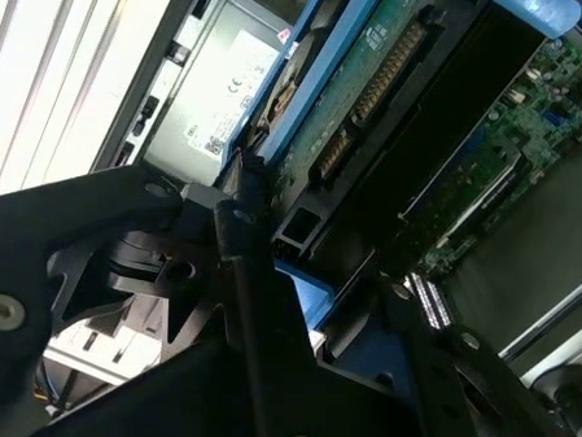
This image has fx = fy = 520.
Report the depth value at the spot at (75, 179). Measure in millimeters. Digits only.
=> 97
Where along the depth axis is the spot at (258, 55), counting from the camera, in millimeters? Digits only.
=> 296
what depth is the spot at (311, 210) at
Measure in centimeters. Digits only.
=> 12.4
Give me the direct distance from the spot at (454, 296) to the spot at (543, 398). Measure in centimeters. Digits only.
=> 26.6
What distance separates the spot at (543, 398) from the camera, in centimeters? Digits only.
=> 67.0
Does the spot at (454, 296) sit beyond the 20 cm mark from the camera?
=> yes
